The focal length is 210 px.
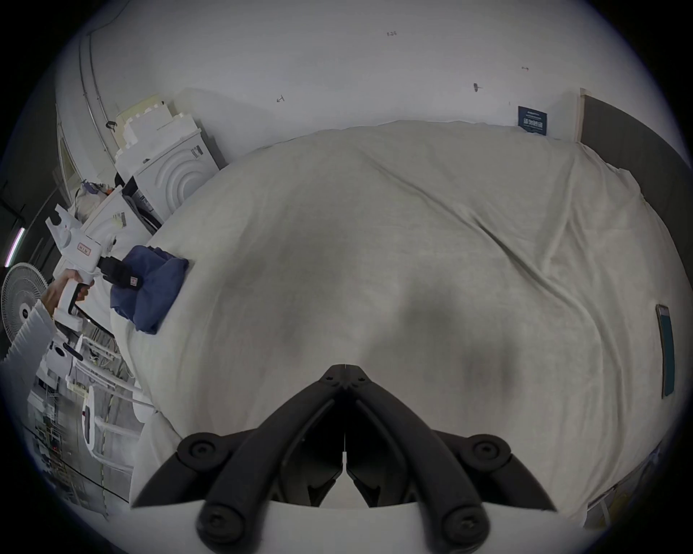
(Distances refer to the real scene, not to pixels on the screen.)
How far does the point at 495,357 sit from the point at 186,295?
0.454 m

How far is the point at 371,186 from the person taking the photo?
0.345 metres

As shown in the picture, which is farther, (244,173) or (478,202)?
(244,173)

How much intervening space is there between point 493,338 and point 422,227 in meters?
0.162

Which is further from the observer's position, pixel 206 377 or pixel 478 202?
pixel 478 202

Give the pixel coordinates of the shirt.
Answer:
[158,289]

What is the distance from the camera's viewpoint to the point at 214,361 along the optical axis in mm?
206

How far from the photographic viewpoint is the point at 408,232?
0.253 meters

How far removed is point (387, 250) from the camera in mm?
244

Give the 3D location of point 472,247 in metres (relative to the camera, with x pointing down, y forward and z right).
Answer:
(-0.036, 0.214, 0.150)

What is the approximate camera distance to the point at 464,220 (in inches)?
9.40

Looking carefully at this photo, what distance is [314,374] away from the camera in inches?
6.92

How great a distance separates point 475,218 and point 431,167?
17.9 centimetres

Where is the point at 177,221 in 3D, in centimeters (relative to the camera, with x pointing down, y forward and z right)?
(-22.5, 61.7, -67.7)

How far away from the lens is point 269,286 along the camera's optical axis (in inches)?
10.07

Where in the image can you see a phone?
(666,352)

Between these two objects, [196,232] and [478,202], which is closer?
[478,202]

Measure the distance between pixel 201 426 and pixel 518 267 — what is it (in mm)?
410

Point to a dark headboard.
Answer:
(638, 158)

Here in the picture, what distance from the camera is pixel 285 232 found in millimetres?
320

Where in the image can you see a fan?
(21, 296)
